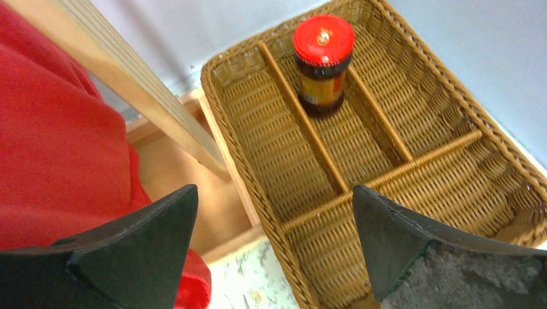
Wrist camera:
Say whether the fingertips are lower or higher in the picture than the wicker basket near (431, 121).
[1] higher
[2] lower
[2] lower
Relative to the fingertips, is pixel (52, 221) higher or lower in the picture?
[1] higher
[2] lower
[2] lower
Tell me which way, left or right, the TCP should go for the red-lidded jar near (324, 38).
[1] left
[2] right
[2] right
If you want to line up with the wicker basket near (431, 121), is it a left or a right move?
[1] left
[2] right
[2] right
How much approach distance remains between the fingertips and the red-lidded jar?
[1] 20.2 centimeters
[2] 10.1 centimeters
[1] 20.2 centimeters
